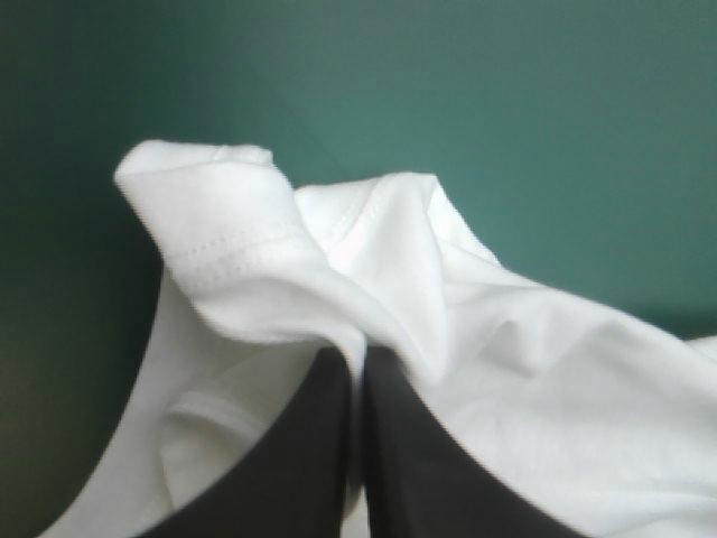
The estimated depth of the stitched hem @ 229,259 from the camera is 105 millimeters.
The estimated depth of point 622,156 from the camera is 168 millimeters.
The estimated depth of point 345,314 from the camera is 113 millimeters.
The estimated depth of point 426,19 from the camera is 155 millimeters.
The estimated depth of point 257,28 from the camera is 147 millimeters.
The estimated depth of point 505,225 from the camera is 162 millimeters.
